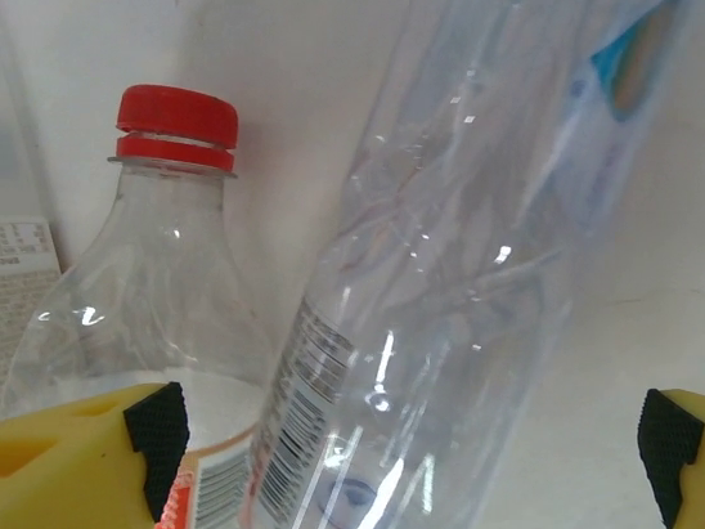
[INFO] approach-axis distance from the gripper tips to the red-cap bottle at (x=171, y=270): 4.6 cm
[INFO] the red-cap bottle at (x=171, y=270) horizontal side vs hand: left
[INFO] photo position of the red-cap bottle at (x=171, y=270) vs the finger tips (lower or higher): higher
